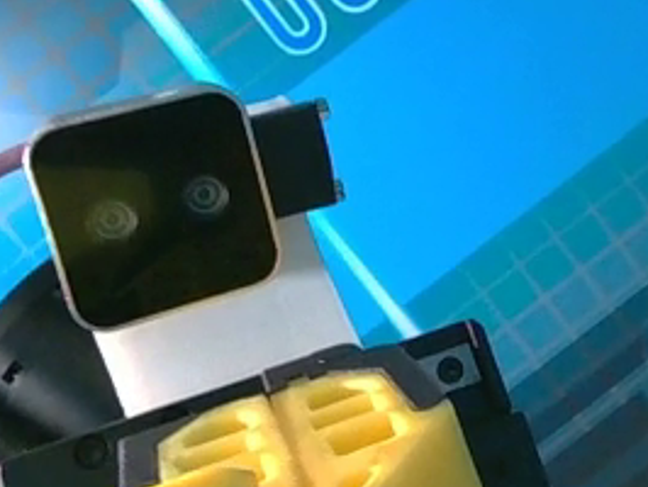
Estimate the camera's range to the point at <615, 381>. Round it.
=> 0.78 meters
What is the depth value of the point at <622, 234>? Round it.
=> 0.75 meters
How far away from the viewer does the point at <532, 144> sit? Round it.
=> 0.74 meters
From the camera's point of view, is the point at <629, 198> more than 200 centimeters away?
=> No
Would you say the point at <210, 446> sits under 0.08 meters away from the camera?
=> No
